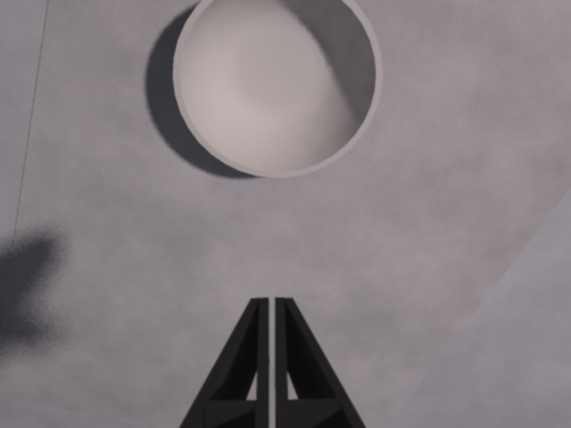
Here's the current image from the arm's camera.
How big is the depth gap between the surface at (112, 220) and the bowl @ (277, 82), in inches? roughly 1.7 inches
What's the camera depth reading for the surface at (415, 215), in inches? roughly 11.3 inches
Which object, the surface at (55, 35) or the surface at (81, 243), has more distance to the camera? the surface at (81, 243)
Give me the depth of the surface at (166, 107). Give it in inches. roughly 9.9 inches
Could you work out the distance between the surface at (55, 35) and the bowl @ (277, 82), in inches? roughly 4.2 inches
What's the range from the camera to the surface at (177, 269), in inches? roughly 11.9 inches
